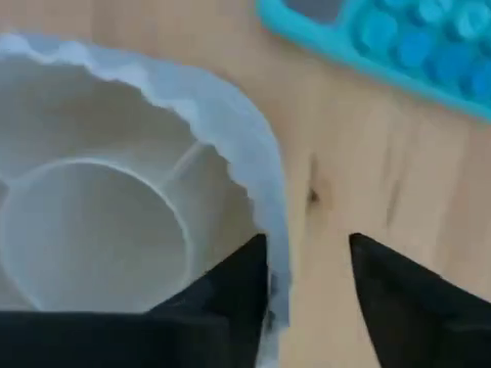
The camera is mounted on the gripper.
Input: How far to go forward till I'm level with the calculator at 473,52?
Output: That'd be 9.2 centimetres.
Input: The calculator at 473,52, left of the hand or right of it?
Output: Right, that's it.
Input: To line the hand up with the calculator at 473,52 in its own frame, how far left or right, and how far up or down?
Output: Move 9.4 centimetres to the right and 6.3 centimetres up.
